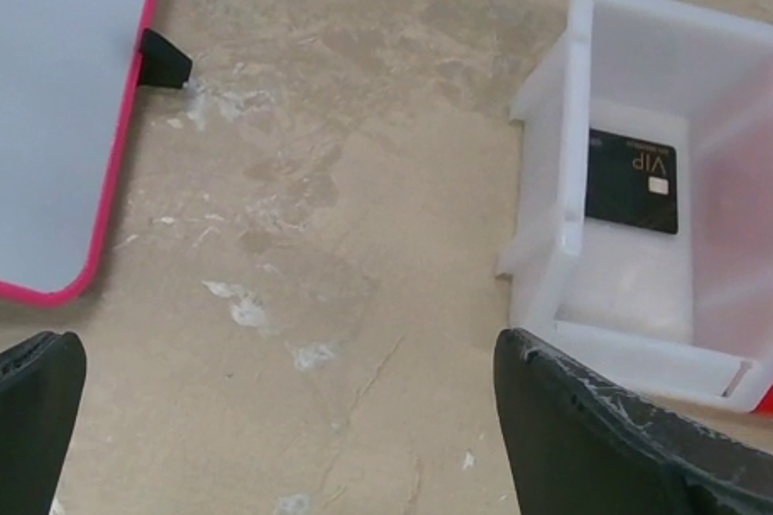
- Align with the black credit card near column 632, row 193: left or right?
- I'd say right.
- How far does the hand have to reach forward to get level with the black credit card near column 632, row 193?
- Approx. 20 cm.
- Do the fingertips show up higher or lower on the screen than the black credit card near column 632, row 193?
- The fingertips are lower in the frame.
